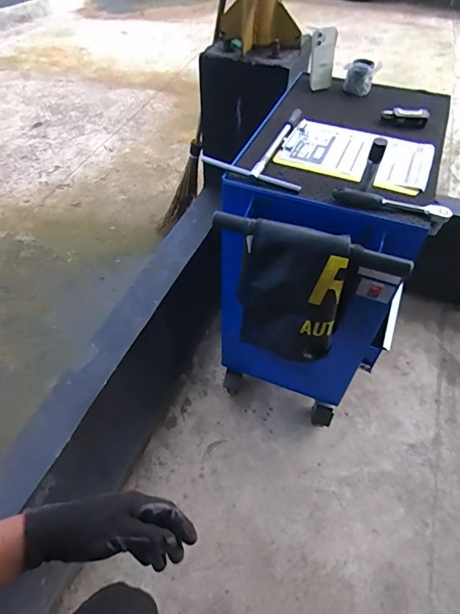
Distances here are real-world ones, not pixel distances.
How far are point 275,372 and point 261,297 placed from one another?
0.535 metres

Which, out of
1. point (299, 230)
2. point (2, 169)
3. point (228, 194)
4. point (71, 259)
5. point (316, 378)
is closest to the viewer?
point (299, 230)

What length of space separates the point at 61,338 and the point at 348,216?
134.8cm

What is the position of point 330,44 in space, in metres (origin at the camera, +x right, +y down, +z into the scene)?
(0.270, -0.707, 1.115)

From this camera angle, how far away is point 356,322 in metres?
1.106

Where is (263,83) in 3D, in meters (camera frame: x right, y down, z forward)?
(0.105, -0.714, 1.312)

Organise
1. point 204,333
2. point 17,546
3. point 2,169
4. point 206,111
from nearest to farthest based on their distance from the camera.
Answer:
1. point 17,546
2. point 206,111
3. point 204,333
4. point 2,169

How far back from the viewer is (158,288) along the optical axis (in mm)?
1313

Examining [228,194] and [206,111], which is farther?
[206,111]

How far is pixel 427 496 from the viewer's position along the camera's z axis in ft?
4.376

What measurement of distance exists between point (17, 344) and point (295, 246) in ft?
4.506

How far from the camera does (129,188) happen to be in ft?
7.364

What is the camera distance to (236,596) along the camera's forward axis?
1.159 m

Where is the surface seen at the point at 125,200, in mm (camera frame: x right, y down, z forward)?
(-576, -584, 2211)

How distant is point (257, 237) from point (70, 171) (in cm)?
192.3

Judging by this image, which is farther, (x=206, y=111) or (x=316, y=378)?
(x=206, y=111)

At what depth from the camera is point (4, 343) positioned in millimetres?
1675

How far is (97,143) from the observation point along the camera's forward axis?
2.540 metres

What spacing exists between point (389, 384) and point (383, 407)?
108 mm

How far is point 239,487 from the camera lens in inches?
53.22

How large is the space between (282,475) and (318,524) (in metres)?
0.184

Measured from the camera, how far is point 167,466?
1392mm

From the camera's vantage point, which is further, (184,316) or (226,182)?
(184,316)
